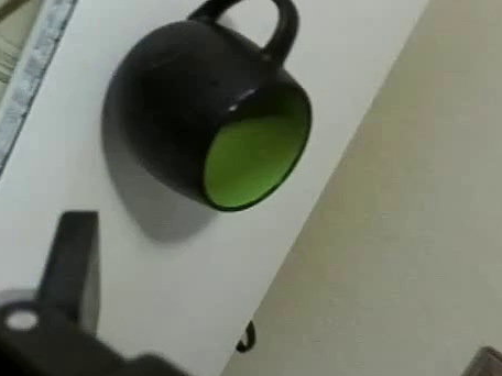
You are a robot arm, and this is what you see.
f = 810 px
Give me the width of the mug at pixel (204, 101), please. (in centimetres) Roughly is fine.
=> 11
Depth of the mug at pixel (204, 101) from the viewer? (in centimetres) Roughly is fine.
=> 47
